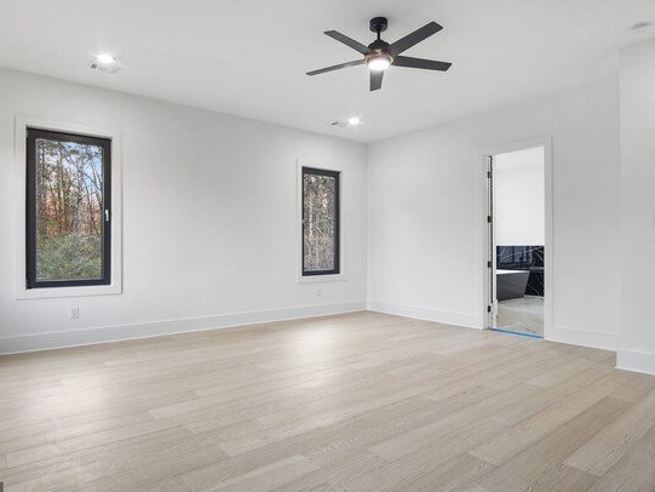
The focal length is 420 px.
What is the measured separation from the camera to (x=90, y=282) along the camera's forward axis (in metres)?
4.53

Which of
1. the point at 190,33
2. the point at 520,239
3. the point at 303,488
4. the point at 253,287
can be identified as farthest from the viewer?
the point at 520,239

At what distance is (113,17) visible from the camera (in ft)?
10.4

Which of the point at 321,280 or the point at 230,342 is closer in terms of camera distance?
the point at 230,342

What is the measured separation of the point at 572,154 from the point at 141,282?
5.01 m

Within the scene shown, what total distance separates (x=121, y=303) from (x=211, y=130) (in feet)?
7.81

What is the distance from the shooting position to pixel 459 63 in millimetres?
4038

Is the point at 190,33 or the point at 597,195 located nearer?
the point at 190,33

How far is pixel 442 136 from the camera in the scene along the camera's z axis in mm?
6033

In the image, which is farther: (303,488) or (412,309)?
(412,309)

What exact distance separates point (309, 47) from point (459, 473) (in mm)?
3353

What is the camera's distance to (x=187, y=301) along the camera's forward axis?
5.16 metres

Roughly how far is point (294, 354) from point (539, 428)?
89.8 inches

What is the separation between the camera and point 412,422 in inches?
102

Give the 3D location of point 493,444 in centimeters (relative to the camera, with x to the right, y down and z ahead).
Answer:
(90, 108, 233)

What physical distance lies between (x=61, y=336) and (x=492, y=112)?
5.63 meters

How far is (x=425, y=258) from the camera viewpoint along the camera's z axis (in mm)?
6249

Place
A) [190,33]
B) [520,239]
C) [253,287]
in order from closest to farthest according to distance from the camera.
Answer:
1. [190,33]
2. [253,287]
3. [520,239]

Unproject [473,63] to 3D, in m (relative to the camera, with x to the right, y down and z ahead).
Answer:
(1.37, -1.71, 4.04)

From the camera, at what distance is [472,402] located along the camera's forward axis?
9.65ft

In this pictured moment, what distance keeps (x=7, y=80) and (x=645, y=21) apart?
5.59m

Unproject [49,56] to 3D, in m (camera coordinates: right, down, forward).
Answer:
(-2.54, -1.73, 3.80)

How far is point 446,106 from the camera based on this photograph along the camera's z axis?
5239 mm
